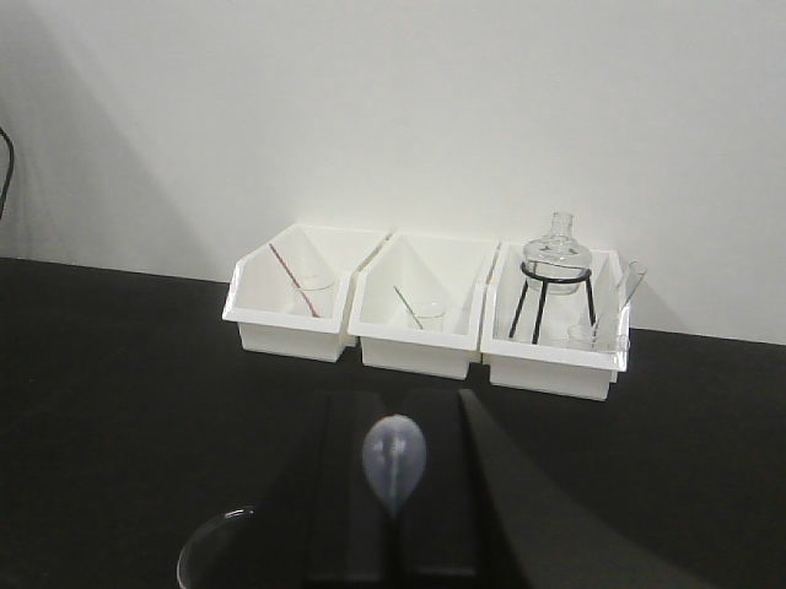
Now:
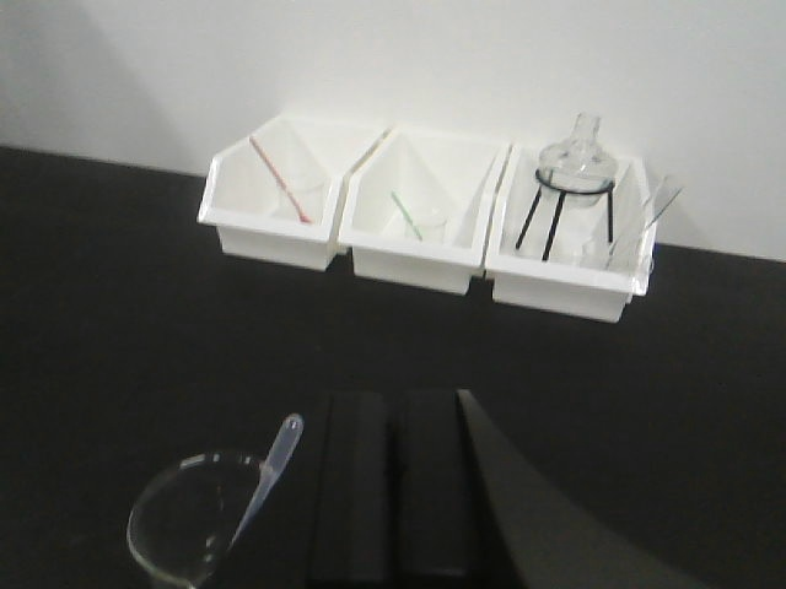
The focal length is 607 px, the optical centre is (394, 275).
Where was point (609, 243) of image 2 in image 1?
[592, 326]
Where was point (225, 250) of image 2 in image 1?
[245, 346]
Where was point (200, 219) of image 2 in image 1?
[224, 316]
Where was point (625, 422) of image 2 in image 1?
[614, 487]
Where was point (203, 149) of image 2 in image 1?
[226, 259]
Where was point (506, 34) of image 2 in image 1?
[488, 150]
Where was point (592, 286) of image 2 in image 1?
[577, 364]
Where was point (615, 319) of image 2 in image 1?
[603, 397]
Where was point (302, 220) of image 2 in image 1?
[314, 315]
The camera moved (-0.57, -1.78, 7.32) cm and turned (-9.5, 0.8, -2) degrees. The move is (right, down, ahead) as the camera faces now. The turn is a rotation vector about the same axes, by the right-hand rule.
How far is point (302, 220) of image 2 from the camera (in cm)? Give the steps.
In image 1: (314, 315)
Lens distortion: small
With the camera's turn undone = (314, 315) rotated by (9.5, -0.8, 2) degrees = (305, 211)
Shift in y = 211 − 220 = -9 px, too small to triangulate
Depth by eye ≈ 73.1 cm
